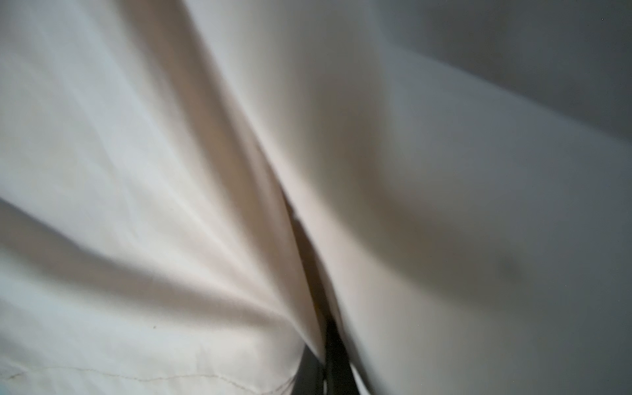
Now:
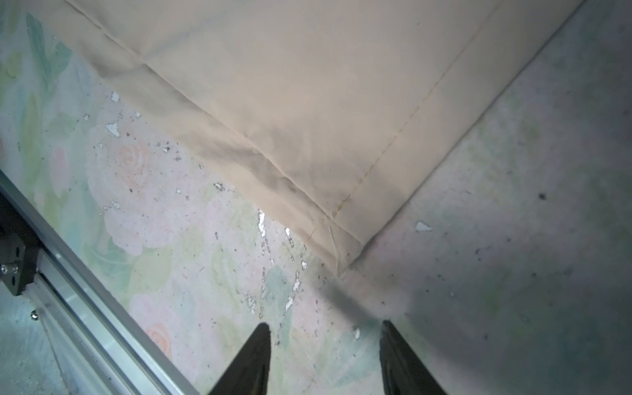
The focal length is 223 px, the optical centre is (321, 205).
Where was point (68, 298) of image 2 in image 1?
out of view
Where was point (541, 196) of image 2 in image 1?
out of view
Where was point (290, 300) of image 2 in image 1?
out of view
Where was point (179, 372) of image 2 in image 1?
out of view
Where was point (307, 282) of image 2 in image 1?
out of view
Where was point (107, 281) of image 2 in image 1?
out of view
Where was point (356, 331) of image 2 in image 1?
out of view
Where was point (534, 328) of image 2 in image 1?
out of view
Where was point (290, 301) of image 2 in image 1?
out of view
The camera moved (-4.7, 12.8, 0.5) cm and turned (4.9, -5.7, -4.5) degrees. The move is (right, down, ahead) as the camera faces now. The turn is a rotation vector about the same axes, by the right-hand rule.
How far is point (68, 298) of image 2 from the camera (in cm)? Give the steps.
In image 1: out of view, so can't triangulate
Depth ≈ 21.5 cm
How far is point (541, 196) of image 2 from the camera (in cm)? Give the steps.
In image 1: out of view, so can't triangulate
Depth ≈ 8.8 cm
